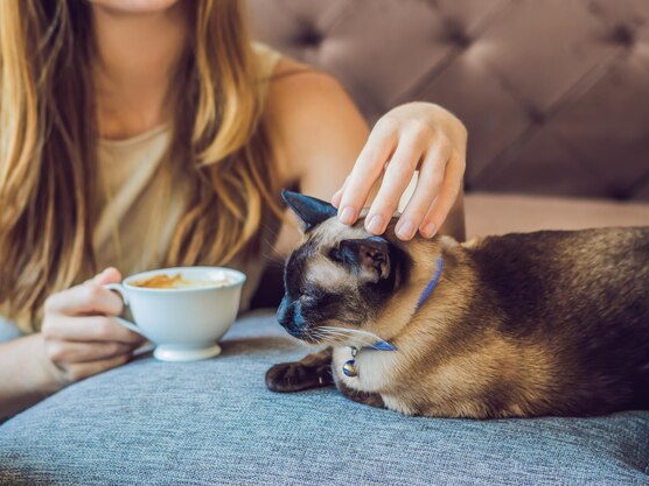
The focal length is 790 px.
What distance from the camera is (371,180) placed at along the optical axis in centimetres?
71

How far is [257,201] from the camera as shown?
118 cm

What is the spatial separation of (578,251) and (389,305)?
0.70 ft

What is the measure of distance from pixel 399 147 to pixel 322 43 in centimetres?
87

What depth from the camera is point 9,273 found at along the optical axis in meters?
1.14

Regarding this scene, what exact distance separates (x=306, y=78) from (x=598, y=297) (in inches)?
27.5

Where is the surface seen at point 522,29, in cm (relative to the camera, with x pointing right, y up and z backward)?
(36, 39, -144)

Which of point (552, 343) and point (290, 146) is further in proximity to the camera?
point (290, 146)

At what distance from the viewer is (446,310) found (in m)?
0.72

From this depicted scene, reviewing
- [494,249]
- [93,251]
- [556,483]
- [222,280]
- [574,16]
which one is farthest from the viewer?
[574,16]

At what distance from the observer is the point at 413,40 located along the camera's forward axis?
1.49 metres

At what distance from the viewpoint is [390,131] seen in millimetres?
753

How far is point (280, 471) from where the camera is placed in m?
0.69

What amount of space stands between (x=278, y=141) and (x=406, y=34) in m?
0.39

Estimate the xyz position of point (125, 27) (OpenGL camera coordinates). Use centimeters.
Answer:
(-31, 33, -122)

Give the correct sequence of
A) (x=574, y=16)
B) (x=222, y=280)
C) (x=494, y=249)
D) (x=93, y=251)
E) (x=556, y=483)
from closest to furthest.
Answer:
(x=556, y=483) → (x=494, y=249) → (x=222, y=280) → (x=93, y=251) → (x=574, y=16)

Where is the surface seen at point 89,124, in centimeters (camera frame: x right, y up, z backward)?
(-36, 18, -121)

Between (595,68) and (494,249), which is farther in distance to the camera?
(595,68)

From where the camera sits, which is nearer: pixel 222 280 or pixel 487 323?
pixel 487 323

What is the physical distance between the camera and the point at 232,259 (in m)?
1.24

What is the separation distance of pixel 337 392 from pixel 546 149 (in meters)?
0.84

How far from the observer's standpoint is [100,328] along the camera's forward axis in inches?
36.9

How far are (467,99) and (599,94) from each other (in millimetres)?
236
